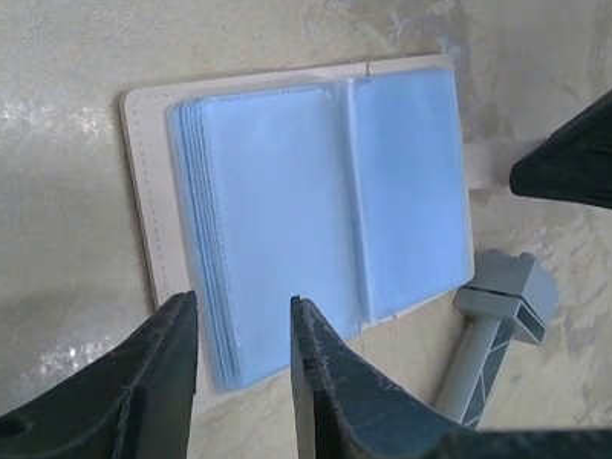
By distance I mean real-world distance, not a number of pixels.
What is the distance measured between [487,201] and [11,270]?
224 millimetres

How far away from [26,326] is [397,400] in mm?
113

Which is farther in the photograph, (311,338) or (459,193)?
(459,193)

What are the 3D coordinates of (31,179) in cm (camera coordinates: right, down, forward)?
(-7.3, -1.3, 15.4)

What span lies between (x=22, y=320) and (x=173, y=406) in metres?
0.07

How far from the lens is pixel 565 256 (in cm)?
36.1

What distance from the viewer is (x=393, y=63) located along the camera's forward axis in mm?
245

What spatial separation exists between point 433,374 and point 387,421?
217mm

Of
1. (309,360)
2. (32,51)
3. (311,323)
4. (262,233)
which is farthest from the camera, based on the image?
(262,233)

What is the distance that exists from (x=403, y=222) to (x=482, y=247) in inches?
2.94

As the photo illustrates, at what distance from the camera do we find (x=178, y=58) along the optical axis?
18.0 cm

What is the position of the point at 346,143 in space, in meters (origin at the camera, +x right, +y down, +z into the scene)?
(0.015, -0.032, 0.222)

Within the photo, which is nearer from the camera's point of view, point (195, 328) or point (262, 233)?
point (195, 328)

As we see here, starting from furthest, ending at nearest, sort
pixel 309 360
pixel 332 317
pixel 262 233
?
pixel 332 317 > pixel 262 233 > pixel 309 360

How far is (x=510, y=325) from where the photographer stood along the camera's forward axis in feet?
0.90

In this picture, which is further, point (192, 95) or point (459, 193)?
point (459, 193)

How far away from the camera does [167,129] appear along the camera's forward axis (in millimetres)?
179

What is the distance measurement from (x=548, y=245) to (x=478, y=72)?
11.7cm

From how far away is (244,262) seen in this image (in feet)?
0.65

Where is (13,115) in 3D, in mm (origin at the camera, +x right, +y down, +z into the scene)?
(-76, -30, 150)

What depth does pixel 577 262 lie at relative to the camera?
37.3cm

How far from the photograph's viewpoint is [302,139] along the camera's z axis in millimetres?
207

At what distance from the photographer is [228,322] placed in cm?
19.7
